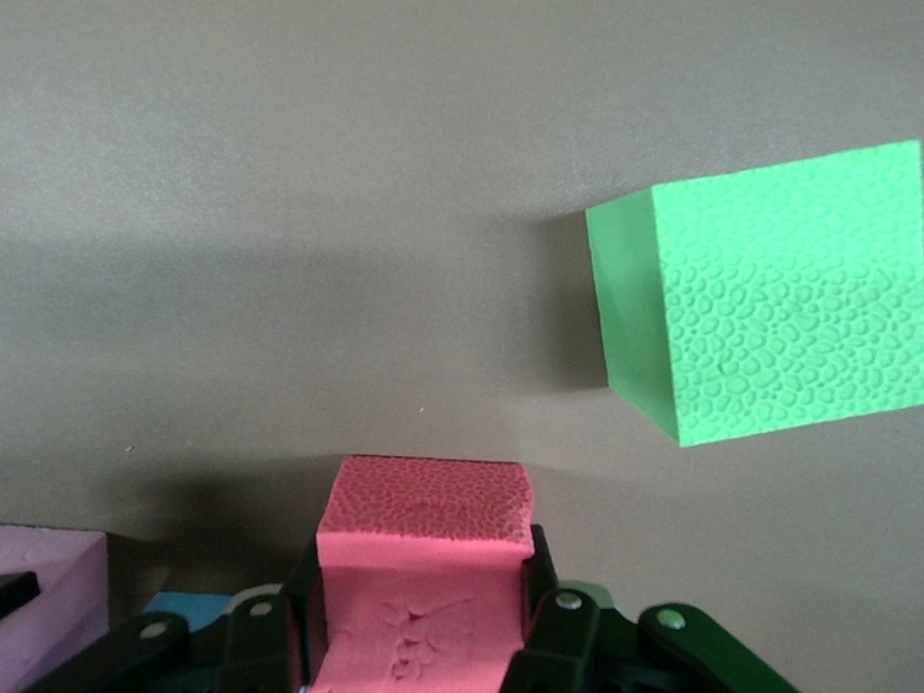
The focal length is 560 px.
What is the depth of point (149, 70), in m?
0.170
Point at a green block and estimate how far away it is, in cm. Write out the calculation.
Position in the image: (761, 289)
Endpoints: (747, 170), (792, 426)
Size in pixels = √((792 - 747)² + (426 - 170)²) = 260 px
True size ≈ 5.9 cm
Depth = focal length · true size / size in pixels = 560 · 5.9 / 260 = 12.7 cm
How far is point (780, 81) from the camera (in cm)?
17.5
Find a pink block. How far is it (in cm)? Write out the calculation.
Position in the image: (425, 540)
Endpoints: (322, 573), (520, 581)
Size in pixels = √((520 - 322)² + (581 - 573)²) = 198 px
True size ≈ 4.7 cm
Depth = focal length · true size / size in pixels = 560 · 4.7 / 198 = 13.3 cm
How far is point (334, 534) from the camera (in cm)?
13.2
